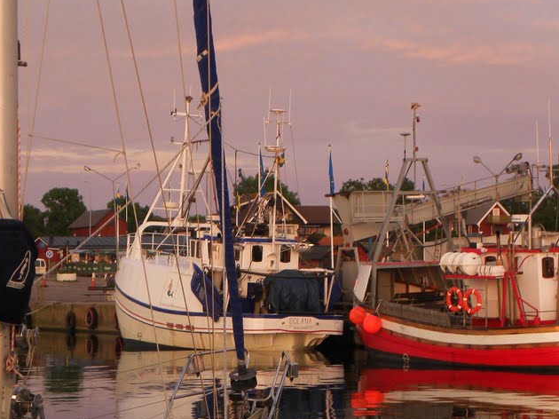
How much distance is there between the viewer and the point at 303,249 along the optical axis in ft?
155

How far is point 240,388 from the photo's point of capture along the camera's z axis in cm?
1428

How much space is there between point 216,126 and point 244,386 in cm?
479

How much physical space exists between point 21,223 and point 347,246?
137 ft

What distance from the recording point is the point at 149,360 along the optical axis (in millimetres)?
41867

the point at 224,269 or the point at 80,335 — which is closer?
the point at 224,269

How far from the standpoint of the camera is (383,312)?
37821 mm

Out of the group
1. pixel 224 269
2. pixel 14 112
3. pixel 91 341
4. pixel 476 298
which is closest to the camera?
pixel 14 112

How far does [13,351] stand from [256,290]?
35.0 metres

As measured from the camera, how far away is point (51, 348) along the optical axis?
160 ft

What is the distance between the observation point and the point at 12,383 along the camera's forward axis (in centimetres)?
934

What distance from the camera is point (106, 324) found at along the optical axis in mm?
56182

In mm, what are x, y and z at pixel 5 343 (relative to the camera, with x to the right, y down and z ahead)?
(-2485, 1213, 9232)

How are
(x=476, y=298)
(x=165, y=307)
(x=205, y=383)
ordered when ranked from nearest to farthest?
(x=205, y=383)
(x=476, y=298)
(x=165, y=307)

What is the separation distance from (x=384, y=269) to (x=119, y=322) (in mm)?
12399

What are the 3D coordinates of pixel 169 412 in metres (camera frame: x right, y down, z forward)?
(-1.02, 1.88, 9.47)

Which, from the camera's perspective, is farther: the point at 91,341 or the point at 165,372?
the point at 91,341

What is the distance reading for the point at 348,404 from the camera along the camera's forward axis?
2874 cm

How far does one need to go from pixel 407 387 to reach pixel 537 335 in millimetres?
4832

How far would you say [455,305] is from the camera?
117ft

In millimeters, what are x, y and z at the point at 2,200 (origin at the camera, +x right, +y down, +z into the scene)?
(-2514, -84, 9215)

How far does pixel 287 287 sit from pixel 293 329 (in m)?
2.03

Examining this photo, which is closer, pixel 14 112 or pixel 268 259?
pixel 14 112
